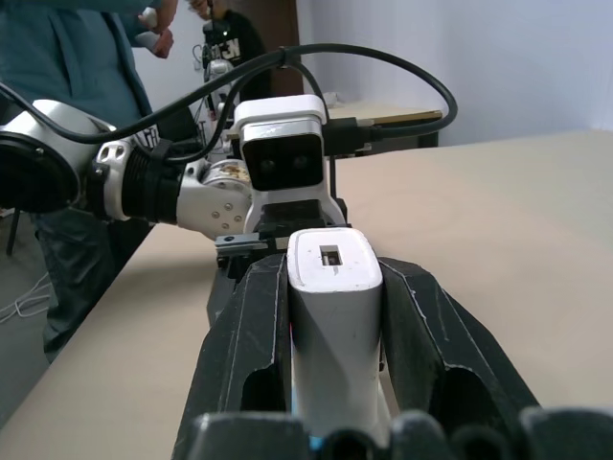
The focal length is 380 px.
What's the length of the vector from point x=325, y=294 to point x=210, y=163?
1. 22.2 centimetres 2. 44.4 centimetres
1. 22.2 centimetres
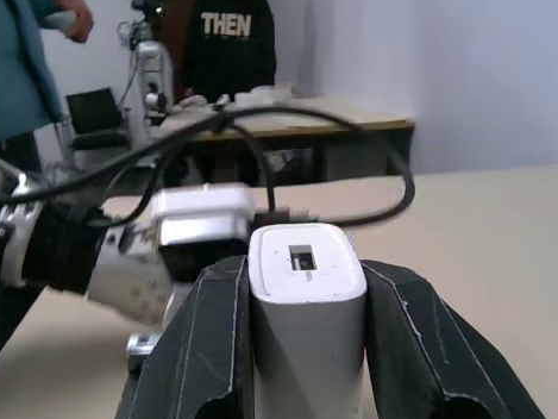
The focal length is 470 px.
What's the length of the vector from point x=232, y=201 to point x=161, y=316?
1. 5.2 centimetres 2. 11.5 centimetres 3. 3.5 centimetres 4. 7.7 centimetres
2. 11.5 centimetres
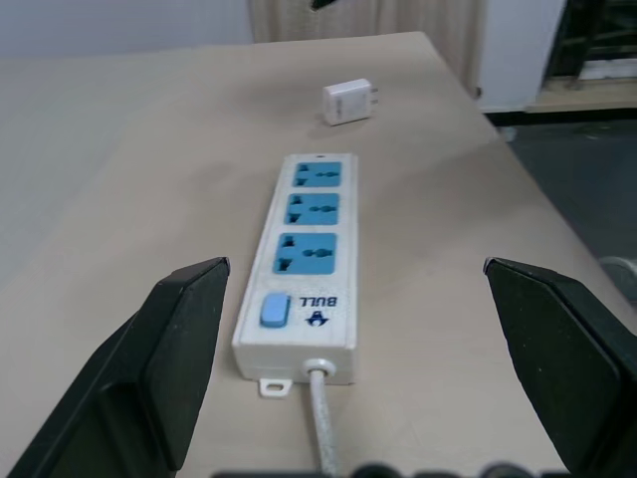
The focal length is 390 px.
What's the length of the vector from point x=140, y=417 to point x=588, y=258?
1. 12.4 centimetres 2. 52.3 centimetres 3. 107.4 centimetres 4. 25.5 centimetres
4. 25.5 centimetres
